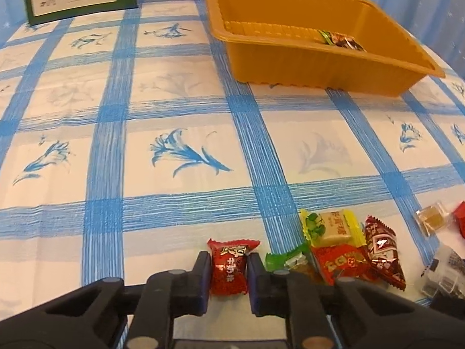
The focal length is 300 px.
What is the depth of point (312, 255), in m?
0.17
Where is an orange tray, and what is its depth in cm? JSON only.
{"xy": [319, 65], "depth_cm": 27.3}
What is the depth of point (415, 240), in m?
0.20
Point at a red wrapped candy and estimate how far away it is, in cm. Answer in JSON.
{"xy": [231, 267], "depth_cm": 14.8}
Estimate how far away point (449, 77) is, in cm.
41.2
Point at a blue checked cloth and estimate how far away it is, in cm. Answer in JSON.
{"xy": [117, 125], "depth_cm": 24.7}
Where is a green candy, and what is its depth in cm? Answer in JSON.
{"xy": [285, 260], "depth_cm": 17.1}
